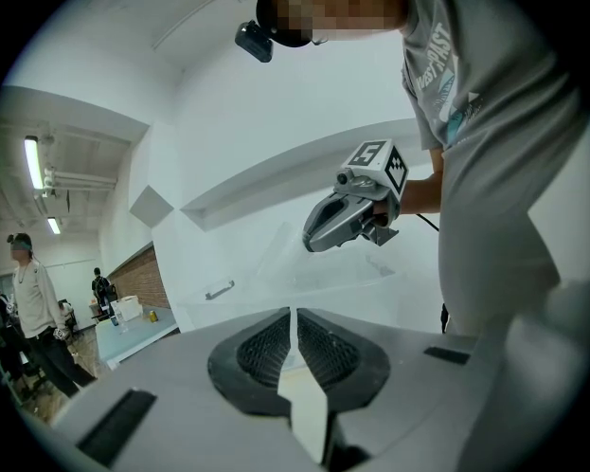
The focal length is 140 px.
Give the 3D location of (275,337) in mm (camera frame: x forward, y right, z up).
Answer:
(83, -13, -68)

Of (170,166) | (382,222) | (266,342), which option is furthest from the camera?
(170,166)

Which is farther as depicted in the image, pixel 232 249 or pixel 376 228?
pixel 232 249

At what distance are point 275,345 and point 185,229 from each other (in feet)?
3.006

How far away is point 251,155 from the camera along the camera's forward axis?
0.532 m

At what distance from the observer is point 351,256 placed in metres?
0.602

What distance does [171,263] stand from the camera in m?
0.759

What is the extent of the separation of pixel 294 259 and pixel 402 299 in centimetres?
67.7

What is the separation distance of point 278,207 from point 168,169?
71.2cm

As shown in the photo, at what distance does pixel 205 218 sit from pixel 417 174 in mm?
1187

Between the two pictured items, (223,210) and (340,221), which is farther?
(223,210)

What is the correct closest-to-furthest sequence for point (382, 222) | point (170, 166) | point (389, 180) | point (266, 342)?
point (266, 342) → point (389, 180) → point (382, 222) → point (170, 166)

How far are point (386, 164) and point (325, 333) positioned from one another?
193mm

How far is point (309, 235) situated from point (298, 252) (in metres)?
0.026

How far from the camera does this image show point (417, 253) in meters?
0.526

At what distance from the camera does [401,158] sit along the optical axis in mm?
162

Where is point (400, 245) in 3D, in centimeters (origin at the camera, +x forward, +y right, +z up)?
(54.6, 46.1, -4.4)

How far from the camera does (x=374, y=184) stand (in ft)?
0.562

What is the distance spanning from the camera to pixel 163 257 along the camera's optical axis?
78.3cm

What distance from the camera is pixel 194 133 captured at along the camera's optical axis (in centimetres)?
63.3

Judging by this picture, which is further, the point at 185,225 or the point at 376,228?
the point at 185,225

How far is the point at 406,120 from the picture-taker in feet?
1.184

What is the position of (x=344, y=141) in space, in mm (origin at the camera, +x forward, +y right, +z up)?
(496, 197, 379)
